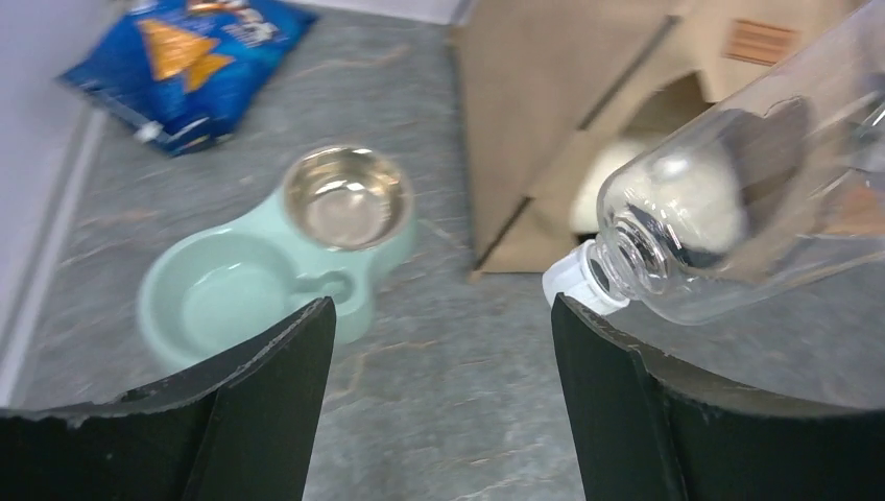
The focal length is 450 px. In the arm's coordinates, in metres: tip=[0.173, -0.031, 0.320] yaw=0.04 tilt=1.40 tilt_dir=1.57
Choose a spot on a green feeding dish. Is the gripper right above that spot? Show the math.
Green feeding dish: pixel (167, 273)
Going straight down, the gripper lands at: (370, 434)
Offset right in the picture ~ -0.192 m
Offset up in the picture ~ 0.122 m
Picture right, in the arm's axes = (cos(yaw), sin(yaw)) = (cos(0.04), sin(0.04)) = (0.999, 0.040)
Picture up, in the arm's axes = (-sin(yaw), cos(yaw)) = (-0.040, 0.999)
Move = offset right * picture right + offset up * picture up = -0.192 * (0.999, 0.040) + 0.122 * (-0.040, 0.999) = (-0.197, 0.114) m
Goal = tip + move = (0.173, -0.031) + (-0.197, 0.114) = (-0.024, 0.083) m
Length of the move = sqrt((-0.197)**2 + 0.114**2) = 0.228 m
Lined up (within 0.02 m)? 0.228 >= 0.02, so no
